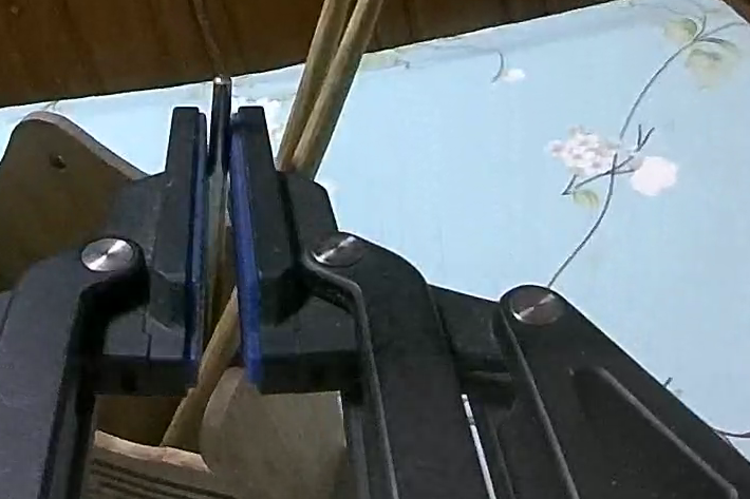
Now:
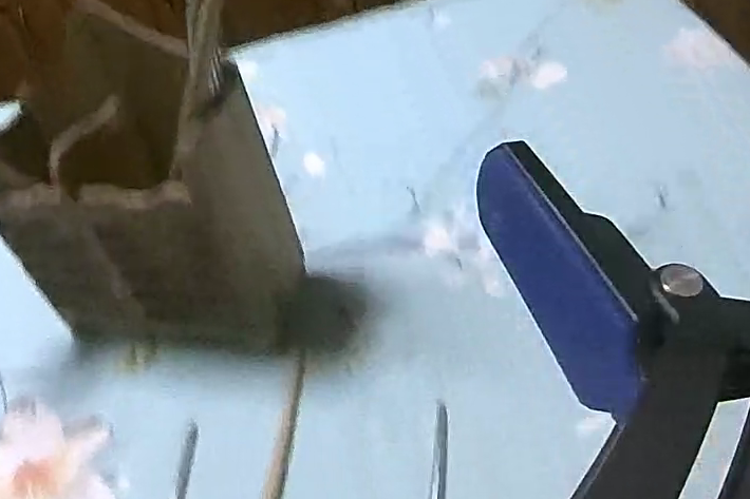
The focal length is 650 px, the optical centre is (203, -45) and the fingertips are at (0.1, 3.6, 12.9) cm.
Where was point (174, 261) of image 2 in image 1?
out of view
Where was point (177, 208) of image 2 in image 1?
[193, 472]
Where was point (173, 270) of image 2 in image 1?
out of view
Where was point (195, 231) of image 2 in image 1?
[216, 494]
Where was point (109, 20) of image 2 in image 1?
[77, 138]
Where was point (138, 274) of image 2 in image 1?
[132, 493]
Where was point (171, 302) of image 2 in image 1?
out of view
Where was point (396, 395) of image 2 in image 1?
out of view
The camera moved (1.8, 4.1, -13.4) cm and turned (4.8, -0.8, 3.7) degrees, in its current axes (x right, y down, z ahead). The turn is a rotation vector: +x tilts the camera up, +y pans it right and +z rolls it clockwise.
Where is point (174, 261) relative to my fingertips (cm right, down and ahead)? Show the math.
Same point in image 1: out of view, so can't triangulate
Depth ≈ 26.9 cm
Right of the camera ≈ -1.3 cm
Down from the camera ≈ 13.8 cm
From the fingertips = (right, down, depth) - fingertips = (-1.3, 13.8, 26.9) - (0.1, 3.6, 12.9) = (-1.4, 10.2, 14.0) cm
Between the fingers? no
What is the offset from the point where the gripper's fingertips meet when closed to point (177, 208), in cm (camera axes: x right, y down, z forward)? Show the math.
Same point in image 1: (193, 472)
Lens distortion: too large to triangulate
Depth ≈ 25.3 cm
Right of the camera ≈ -1.1 cm
Down from the camera ≈ 10.4 cm
From the fingertips = (right, down, depth) - fingertips = (-1.1, 10.4, 25.3) - (0.1, 3.6, 12.9) = (-1.2, 6.8, 12.4) cm
Between the fingers? no
